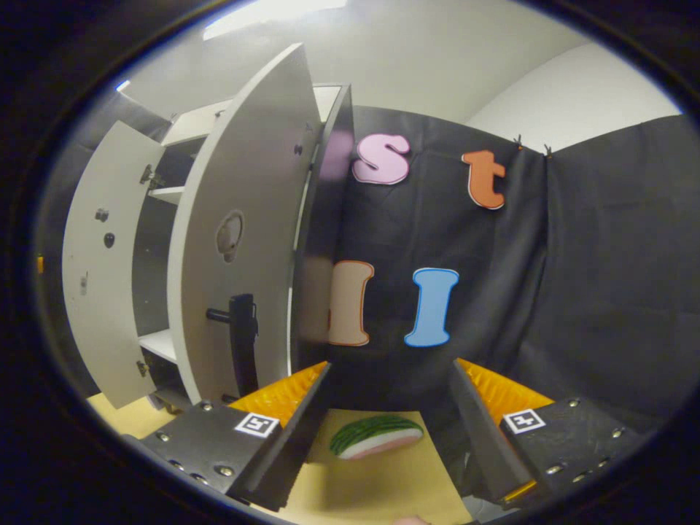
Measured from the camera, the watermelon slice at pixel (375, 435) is 48.5 cm away.
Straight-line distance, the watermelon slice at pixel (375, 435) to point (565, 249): 97.2 cm.
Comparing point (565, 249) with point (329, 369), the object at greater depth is point (565, 249).
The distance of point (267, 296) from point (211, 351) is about 13.5 cm.
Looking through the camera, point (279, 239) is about 31.3 cm away.
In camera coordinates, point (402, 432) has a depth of 50.9 cm.
